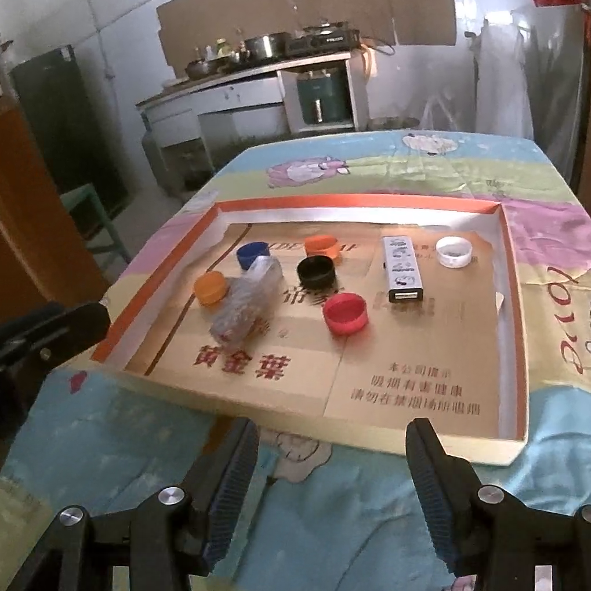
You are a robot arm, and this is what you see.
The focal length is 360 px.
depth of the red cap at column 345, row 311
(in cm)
Roughly 24.9 centimetres.
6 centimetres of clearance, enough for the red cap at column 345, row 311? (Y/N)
Y.
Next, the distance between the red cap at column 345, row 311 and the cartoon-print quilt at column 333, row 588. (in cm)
Roughly 17.6 centimetres.
